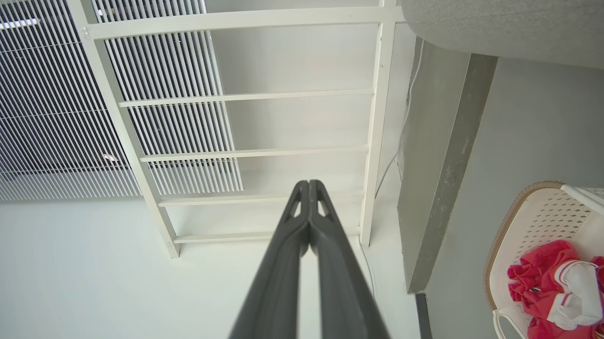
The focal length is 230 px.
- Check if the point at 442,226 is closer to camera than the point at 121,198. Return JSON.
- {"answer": true}
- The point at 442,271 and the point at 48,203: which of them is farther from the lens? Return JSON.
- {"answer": "point at 48,203"}
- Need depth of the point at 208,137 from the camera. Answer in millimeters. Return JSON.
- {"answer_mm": 801}
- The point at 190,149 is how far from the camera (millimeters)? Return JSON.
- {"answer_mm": 819}
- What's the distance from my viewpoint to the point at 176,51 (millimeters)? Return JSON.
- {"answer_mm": 707}
